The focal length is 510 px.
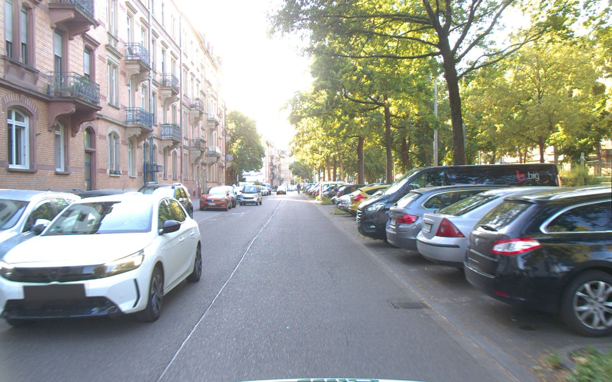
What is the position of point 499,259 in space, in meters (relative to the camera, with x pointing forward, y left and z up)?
(5.62, -2.06, -0.75)

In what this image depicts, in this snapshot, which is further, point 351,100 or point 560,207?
point 351,100

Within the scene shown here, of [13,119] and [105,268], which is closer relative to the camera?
[105,268]

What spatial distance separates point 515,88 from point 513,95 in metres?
2.57

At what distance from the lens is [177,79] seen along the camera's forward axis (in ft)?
144

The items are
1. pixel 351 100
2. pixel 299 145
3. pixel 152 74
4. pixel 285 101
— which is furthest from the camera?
pixel 299 145

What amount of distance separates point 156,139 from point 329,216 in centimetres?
1704

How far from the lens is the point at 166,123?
3828 centimetres

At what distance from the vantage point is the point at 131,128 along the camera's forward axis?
30137mm

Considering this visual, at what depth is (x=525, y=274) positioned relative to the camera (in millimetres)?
5325

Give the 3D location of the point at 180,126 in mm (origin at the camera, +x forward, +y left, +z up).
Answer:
(40310, 10189, 4580)

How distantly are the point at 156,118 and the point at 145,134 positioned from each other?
5.18 meters

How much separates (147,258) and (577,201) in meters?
4.77

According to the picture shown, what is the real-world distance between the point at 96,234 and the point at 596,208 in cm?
570

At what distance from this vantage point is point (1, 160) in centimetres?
1725

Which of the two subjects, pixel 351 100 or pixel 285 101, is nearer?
pixel 351 100

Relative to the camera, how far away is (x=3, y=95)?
17293 mm

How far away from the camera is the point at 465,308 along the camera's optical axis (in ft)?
21.8

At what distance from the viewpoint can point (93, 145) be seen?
25.5m

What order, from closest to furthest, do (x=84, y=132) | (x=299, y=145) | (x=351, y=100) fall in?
1. (x=84, y=132)
2. (x=351, y=100)
3. (x=299, y=145)

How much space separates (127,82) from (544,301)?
95.9 feet

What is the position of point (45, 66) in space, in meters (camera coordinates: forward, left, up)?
(20.38, 10.50, 4.60)

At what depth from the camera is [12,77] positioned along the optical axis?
59.0 feet
